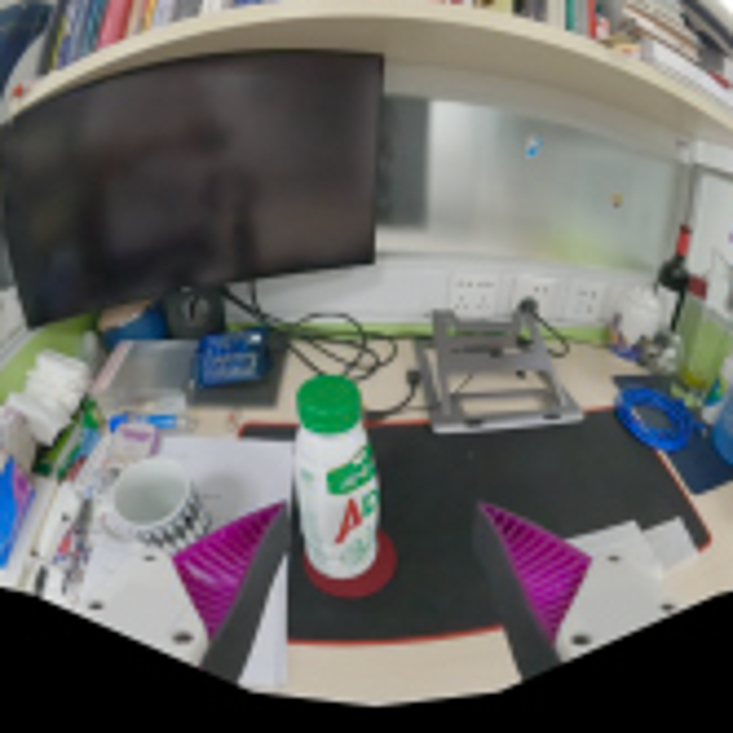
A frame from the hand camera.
The estimated depth of the dark monitor at pixel column 183, row 183 from the camera is 16.2 in.
Looking at the white cup at pixel column 147, row 505 and the laptop stand at pixel column 479, row 386, what sits nearer the lens is the white cup.
The black mat at pixel column 412, row 527 and the dark red coaster at pixel column 355, row 585 differ in depth, and the closer of them is the dark red coaster.
A string stretched from the spot at pixel column 629, row 170 to the laptop stand at pixel column 479, row 386 would measure 20.4 in.
The spot at pixel column 147, row 170 lies at roughly 15.0 in from the camera.
The scene depth at the spot at pixel column 642, row 236 is 23.6 in.
The distance of the black mat at pixel column 412, row 527 from the dark monitor at pixel column 183, row 183 is about 19.3 in.
Relative to the spot at pixel column 139, row 81, the spot at pixel column 479, row 55 is further back by 1.9 in.
